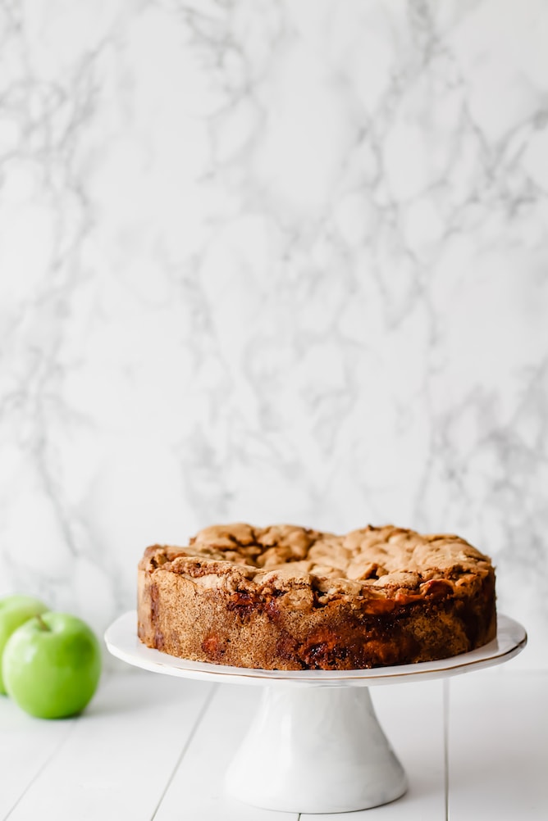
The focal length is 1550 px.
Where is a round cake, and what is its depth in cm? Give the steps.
Pixel: (316, 597)
Edges: (138, 597), (493, 597)
Size in the image = 493 - 138 = 355 px
Actual size ≈ 22.8 cm
Depth = focal length * actual size / size in the image = 1550 * 22.8 / 355 = 99.5 cm
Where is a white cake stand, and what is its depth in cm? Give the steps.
Pixel: (316, 723)
Edges: (108, 648), (516, 655)
Size in the image = sqrt((516 - 108)^2 + (655 - 648)^2) = 408 px
Actual size ≈ 28.0 cm
Depth = focal length * actual size / size in the image = 1550 * 28.0 / 408 = 106.4 cm
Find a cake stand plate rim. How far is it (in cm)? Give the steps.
Pixel: (377, 676)
Edges: (111, 653), (522, 650)
Size in the image = sqrt((522 - 111)^2 + (653 - 650)^2) = 411 px
Actual size ≈ 26.1 cm
Depth = focal length * actual size / size in the image = 1550 * 26.1 / 411 = 98.4 cm
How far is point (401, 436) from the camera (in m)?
1.372
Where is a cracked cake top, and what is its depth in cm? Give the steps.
Pixel: (325, 560)
Edges: (144, 555), (490, 567)
Size in the image = sqrt((490 - 144)^2 + (567 - 555)^2) = 346 px
Actual size ≈ 23.7 cm
Depth = focal length * actual size / size in the image = 1550 * 23.7 / 346 = 106.2 cm
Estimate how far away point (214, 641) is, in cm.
99.3
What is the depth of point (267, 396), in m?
1.382
